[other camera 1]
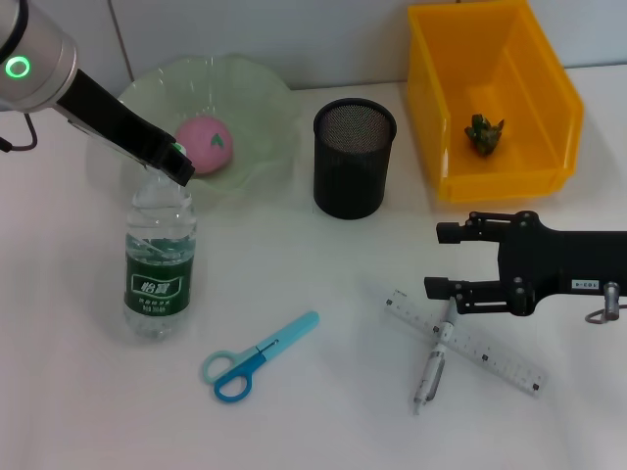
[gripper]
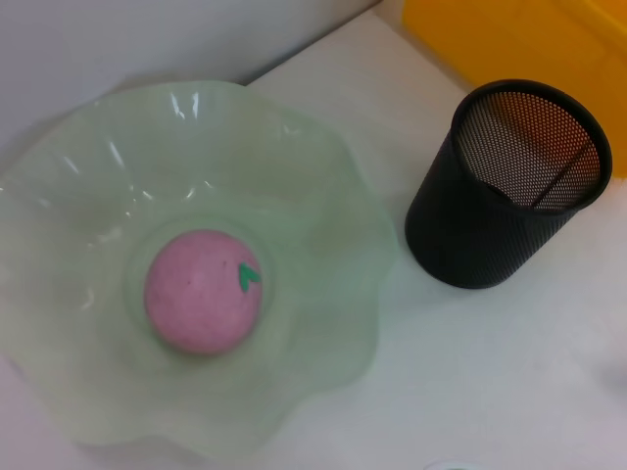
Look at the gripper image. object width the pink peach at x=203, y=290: 6.3 centimeters
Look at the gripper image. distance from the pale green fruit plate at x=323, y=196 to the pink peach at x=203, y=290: 10.5 centimeters
